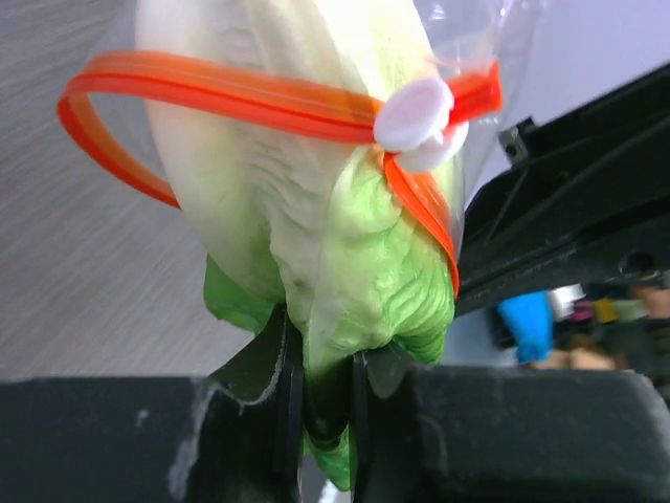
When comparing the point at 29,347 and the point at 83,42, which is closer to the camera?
the point at 29,347

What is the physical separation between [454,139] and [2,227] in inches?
12.48

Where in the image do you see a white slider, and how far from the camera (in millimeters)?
(414, 115), 78 millimeters

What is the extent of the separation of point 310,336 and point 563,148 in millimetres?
133

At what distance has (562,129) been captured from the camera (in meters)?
0.174

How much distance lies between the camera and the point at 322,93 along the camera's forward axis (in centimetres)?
7.9

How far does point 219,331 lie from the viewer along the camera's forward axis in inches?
15.39

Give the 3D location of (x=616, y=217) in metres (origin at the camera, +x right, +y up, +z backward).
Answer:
(0.094, 0.012, -0.136)

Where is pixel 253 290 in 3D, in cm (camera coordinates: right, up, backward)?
(-2.1, -0.9, -10.4)

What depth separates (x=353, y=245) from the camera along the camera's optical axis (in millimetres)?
84

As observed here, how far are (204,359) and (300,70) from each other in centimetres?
34.2

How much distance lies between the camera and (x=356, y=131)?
0.262ft

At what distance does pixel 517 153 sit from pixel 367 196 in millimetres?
134

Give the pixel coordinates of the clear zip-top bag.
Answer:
(476, 31)

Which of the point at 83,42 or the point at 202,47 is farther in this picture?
the point at 83,42

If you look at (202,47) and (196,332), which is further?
(196,332)

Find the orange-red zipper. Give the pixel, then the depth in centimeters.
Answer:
(230, 94), 7.8 centimeters

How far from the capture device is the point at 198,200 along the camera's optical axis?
0.295 ft

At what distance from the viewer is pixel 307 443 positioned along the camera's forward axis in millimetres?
105

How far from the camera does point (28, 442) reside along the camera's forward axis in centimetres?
3.0
